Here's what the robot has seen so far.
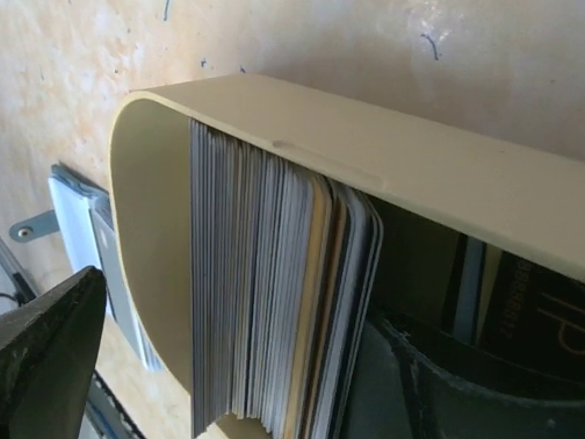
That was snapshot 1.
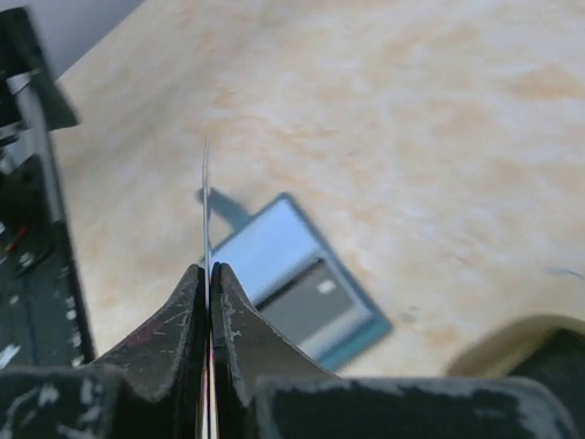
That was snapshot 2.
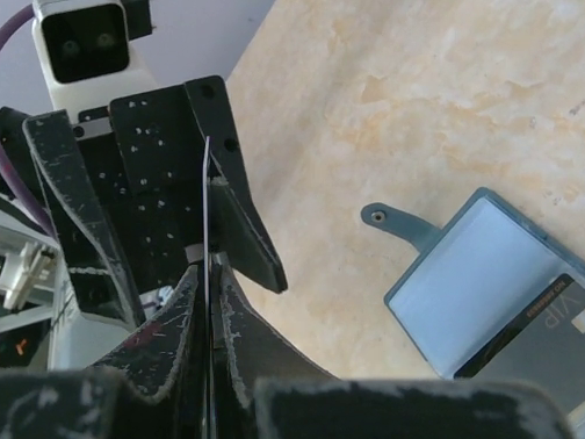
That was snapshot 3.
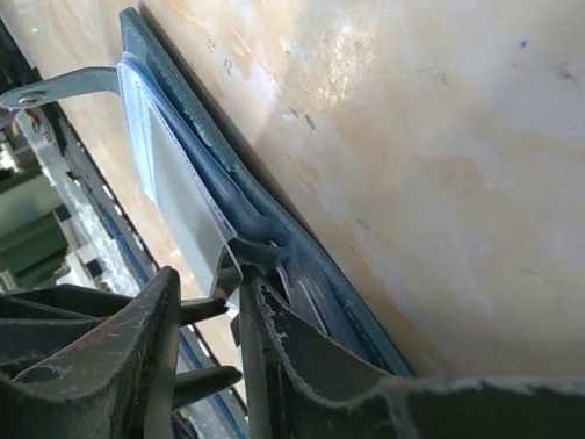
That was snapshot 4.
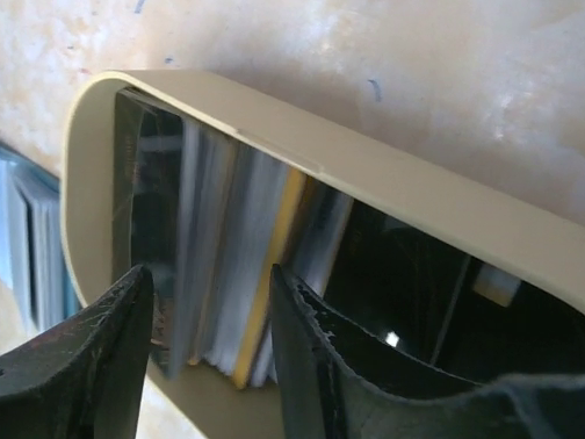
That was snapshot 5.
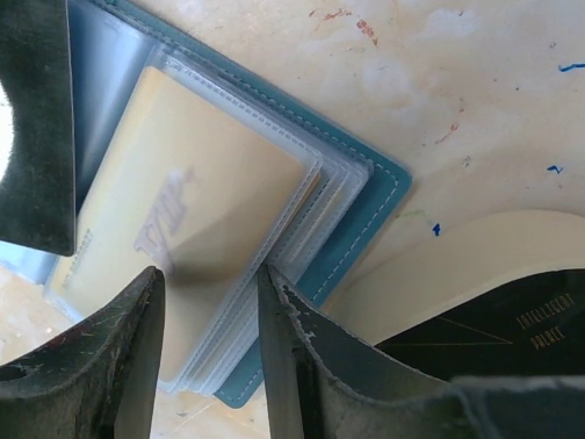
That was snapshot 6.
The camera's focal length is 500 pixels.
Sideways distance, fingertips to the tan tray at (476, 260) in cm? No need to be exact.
right: 6
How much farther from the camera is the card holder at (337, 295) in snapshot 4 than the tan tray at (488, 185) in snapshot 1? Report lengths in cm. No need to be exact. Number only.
4
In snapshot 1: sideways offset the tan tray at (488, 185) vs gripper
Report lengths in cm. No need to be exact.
right: 5
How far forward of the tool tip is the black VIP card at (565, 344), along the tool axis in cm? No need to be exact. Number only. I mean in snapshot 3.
2
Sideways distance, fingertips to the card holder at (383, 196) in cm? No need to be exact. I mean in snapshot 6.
right: 5
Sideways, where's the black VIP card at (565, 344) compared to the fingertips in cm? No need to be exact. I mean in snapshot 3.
right: 17
